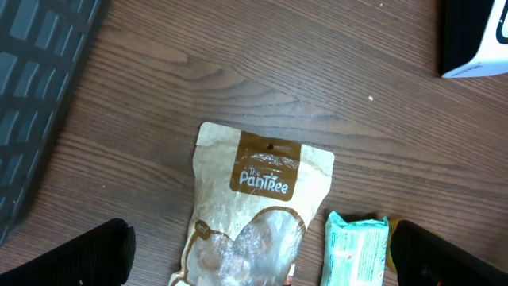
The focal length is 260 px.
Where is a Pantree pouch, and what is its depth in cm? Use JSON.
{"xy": [263, 175], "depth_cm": 27.0}
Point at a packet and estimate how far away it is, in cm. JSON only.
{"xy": [357, 239], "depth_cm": 28.9}
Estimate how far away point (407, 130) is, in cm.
32.0
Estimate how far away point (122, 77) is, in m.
0.27
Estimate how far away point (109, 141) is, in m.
0.28
